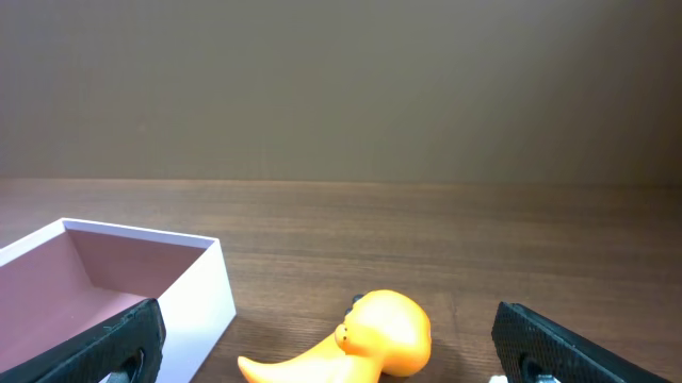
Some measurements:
Operator: What move in the plane perpendicular to the gripper's axis makes the tool tip face the orange toy head-on? Roughly is fine.
Robot: Right 29 millimetres, then down 130 millimetres
Operator: how far do I still have to push forward to be even with the orange toy
Roughly is fine.
Robot: ~108 millimetres
